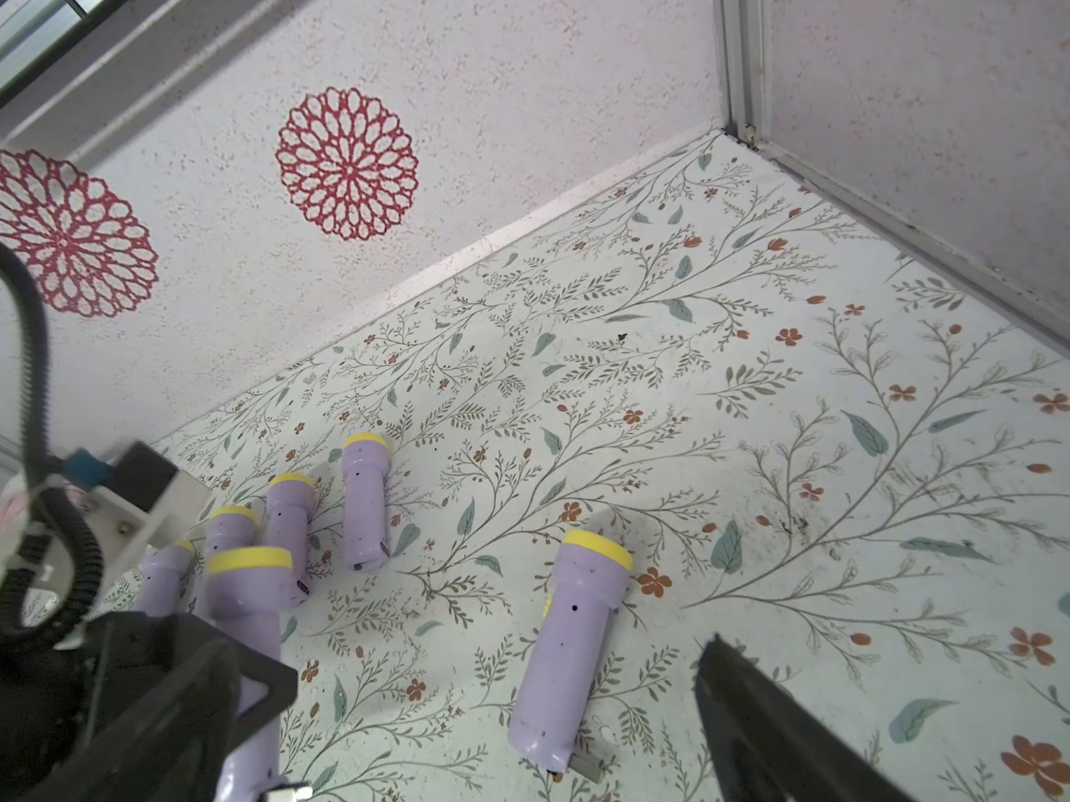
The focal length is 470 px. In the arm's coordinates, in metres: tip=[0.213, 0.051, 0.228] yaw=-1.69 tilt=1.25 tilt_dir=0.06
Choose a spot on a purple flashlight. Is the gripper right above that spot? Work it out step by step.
Purple flashlight: at (247, 612)
Going straight down, the gripper lands at: (674, 793)
Offset right in the picture ≈ -0.180 m
Offset up in the picture ≈ 0.067 m
Picture right, in the arm's axes = (cos(yaw), sin(yaw)) = (cos(-1.69), sin(-1.69)) = (-0.119, -0.993)
Picture up, in the arm's axes = (-sin(yaw), cos(yaw)) = (0.993, -0.119)
Move = offset right × picture right + offset up × picture up = -0.180 × (-0.119, -0.993) + 0.067 × (0.993, -0.119) = (0.088, 0.171) m
New position = tip + move = (0.213, 0.051) + (0.088, 0.171) = (0.301, 0.222) m
Length of the move = √(0.088² + 0.171²) = 0.192 m
Lined up (within 0.02 m)? 0.192 ≥ 0.02, so no
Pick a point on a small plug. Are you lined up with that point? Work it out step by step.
Small plug: at (282, 799)
Going straight down, the gripper lands at: (674, 793)
Offset right in the picture ≈ -0.180 m
Offset up in the picture ≈ -0.004 m
Picture right, in the arm's axes = (cos(yaw), sin(yaw)) = (cos(-1.69), sin(-1.69)) = (-0.119, -0.993)
Picture up, in the arm's axes = (-sin(yaw), cos(yaw)) = (0.993, -0.119)
Move = offset right × picture right + offset up × picture up = -0.180 × (-0.119, -0.993) + (-0.004) × (0.993, -0.119) = (0.017, 0.179) m
New position = tip + move = (0.213, 0.051) + (0.017, 0.179) = (0.230, 0.230) m
Length of the move = √(0.017² + 0.179²) = 0.180 m
Lined up (within 0.02 m)? 0.180 ≥ 0.02, so no
